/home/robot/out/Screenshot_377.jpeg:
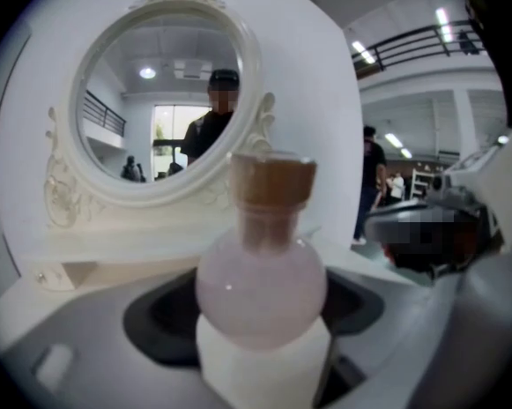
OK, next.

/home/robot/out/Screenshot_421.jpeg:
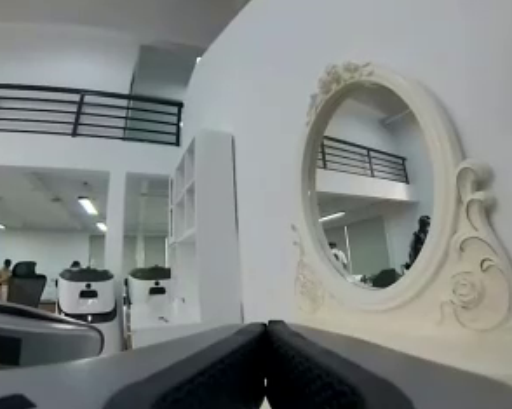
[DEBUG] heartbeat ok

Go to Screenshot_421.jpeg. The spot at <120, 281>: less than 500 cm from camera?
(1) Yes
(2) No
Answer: 1
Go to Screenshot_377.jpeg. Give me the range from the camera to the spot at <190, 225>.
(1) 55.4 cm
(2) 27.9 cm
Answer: 2
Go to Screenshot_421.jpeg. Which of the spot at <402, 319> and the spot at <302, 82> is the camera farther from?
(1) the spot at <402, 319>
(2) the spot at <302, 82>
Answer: 2
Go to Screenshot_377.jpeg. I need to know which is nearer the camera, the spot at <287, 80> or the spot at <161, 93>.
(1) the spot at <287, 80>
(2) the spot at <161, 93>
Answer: 2
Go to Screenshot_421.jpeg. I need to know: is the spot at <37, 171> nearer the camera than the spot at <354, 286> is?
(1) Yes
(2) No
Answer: 2
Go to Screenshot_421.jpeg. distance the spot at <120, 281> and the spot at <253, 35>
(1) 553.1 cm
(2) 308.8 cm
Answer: 2
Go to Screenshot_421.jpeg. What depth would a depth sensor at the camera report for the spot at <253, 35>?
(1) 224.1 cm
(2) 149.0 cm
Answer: 2
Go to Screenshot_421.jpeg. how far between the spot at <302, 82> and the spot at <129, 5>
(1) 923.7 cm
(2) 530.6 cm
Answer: 2
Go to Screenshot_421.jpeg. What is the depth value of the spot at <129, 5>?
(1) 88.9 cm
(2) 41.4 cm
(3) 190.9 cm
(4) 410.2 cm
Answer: 4
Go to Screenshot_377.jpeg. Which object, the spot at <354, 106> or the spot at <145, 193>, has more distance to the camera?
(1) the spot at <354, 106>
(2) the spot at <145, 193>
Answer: 1
